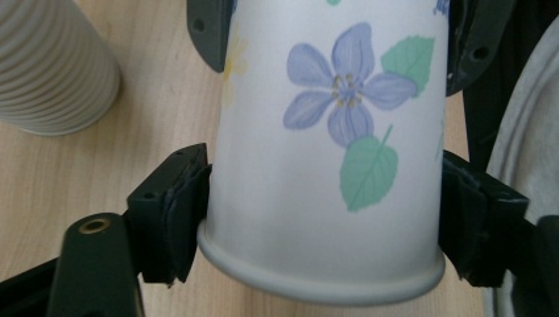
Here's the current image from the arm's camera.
Which one's further back, the spot at x=103, y=82 or the spot at x=489, y=139?
the spot at x=489, y=139

Need depth of the spot at x=30, y=185 from the camera.
16.3 cm

From where this photo was taken, how far away is the cup located at x=330, y=152?
5.4 cm

